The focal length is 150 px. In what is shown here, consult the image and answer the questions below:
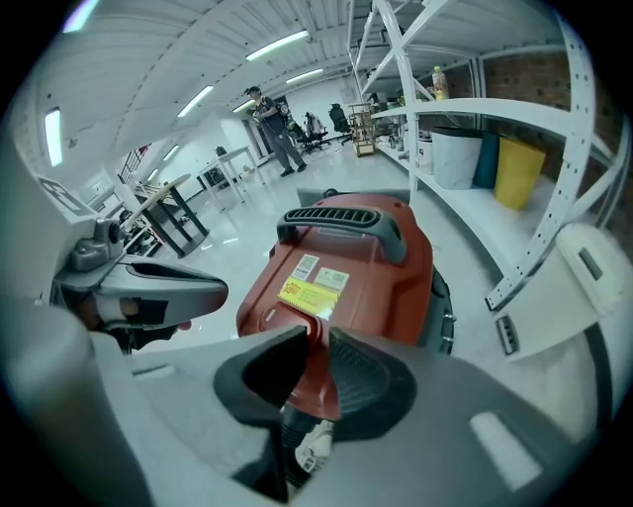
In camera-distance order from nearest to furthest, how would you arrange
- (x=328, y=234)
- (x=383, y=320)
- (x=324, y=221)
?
(x=383, y=320) → (x=324, y=221) → (x=328, y=234)

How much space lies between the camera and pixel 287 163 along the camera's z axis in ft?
8.122

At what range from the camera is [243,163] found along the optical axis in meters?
4.530

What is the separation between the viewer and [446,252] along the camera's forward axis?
0.554 m

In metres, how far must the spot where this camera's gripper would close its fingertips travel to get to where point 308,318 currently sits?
0.009

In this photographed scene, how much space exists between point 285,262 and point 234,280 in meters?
0.869

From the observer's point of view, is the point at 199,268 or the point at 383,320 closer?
the point at 383,320

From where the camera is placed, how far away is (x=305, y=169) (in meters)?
2.400

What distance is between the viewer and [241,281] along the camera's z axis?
2.749 ft

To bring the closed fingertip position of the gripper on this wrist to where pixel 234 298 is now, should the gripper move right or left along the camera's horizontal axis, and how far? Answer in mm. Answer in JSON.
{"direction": "left", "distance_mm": 467}

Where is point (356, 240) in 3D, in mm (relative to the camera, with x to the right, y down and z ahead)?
(40, -14, 155)

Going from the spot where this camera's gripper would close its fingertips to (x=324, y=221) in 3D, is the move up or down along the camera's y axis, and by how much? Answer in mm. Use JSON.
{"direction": "up", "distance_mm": 84}

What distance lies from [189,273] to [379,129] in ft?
9.241

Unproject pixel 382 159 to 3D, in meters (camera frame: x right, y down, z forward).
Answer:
(0.846, -1.241, 1.697)

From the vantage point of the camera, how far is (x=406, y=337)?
0.116 meters

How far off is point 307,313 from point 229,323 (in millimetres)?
755

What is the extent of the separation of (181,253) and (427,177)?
98.97 inches

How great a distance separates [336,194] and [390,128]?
257.2 centimetres

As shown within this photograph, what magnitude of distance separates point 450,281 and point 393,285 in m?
0.577

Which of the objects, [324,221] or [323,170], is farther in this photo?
[323,170]

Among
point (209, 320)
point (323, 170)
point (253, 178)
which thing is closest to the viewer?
point (209, 320)

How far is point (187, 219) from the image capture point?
3.035 metres

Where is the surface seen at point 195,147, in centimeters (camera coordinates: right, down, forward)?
(-426.1, -367.8, 358.9)

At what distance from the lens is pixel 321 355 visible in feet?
0.339

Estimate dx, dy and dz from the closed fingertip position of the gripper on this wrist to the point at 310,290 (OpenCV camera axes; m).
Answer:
(-0.001, -0.019, 0.028)

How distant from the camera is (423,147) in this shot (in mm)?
642

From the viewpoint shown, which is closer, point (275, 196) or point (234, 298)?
point (234, 298)
